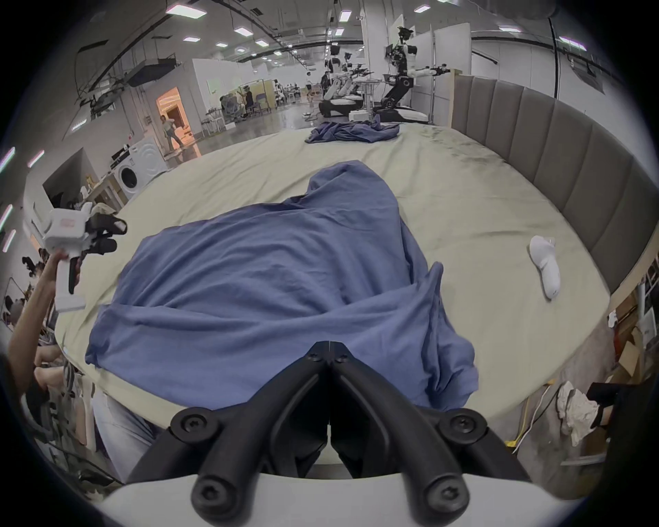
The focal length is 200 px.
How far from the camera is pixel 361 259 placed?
24.9 centimetres

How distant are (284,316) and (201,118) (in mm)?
7575

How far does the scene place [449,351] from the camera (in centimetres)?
14.2

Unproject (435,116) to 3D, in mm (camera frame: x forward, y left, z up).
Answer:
(2304, -1752, 2440)

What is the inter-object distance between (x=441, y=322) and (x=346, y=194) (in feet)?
0.87

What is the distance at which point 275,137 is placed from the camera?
779mm

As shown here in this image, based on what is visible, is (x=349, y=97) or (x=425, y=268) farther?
(x=349, y=97)

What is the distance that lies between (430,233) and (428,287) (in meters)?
0.14

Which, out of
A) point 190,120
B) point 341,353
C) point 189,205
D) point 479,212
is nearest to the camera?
point 341,353

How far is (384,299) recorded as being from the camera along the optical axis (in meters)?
0.19

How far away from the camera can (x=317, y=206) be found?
0.34 metres

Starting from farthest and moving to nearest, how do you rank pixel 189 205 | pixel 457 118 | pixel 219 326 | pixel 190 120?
pixel 190 120, pixel 457 118, pixel 189 205, pixel 219 326

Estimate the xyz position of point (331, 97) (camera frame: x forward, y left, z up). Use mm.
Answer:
(2934, -35, 3277)

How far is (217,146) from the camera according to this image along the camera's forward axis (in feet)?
10.46

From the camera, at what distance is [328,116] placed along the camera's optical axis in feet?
10.29

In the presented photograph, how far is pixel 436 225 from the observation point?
29.5cm

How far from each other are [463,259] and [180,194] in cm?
80.4

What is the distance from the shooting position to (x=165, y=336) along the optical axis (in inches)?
7.88

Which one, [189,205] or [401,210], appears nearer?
[401,210]

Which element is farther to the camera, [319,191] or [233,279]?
[319,191]

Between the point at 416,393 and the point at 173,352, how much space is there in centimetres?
28.3

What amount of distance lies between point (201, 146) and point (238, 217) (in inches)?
213.94

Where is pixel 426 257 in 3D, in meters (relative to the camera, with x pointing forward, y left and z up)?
(0.257, -0.139, 0.009)
